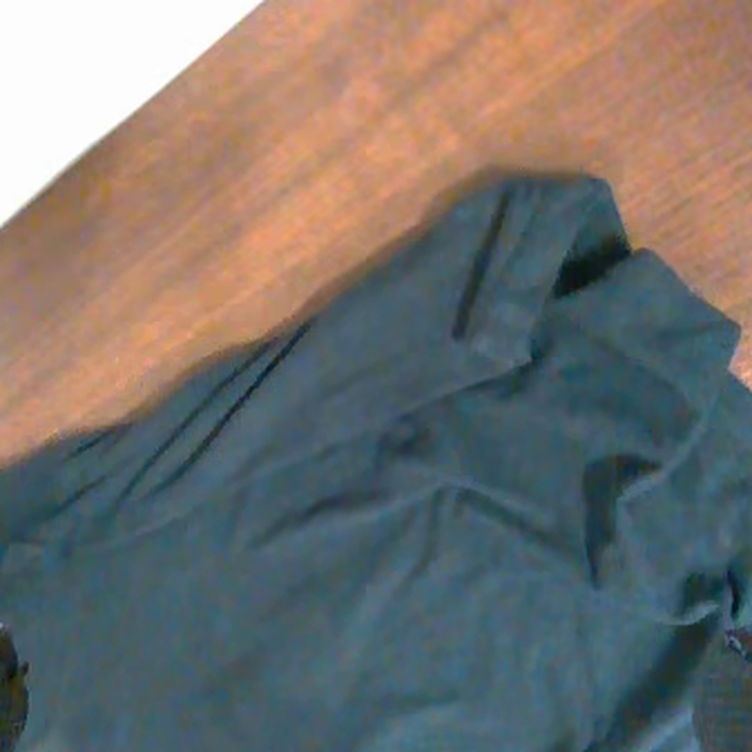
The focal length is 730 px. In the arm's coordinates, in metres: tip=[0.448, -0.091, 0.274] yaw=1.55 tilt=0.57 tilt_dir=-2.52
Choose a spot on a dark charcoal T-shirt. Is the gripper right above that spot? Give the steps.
Dark charcoal T-shirt: at (362, 583)
Where the gripper would land: (568, 483)
Gap right in the picture ≈ -0.110 m
Gap up in the picture ≈ -0.059 m
Picture right, in the arm's axes = (cos(yaw), sin(yaw)) = (cos(1.55), sin(1.55)) = (0.021, 1.000)
Picture up, in the arm's axes = (-sin(yaw), cos(yaw)) = (-1.000, 0.021)
Move = gap right · picture right + gap up · picture up = -0.110 · (0.021, 1.000) + (-0.059) · (-1.000, 0.021) = (0.057, -0.111) m
Goal = tip + move = (0.448, -0.091) + (0.057, -0.111) = (0.505, -0.202) m
Distance to move = √(0.057² + (-0.111)²) = 0.125 m
Lined up (within 0.02 m)? 0.125 ≥ 0.02, so no
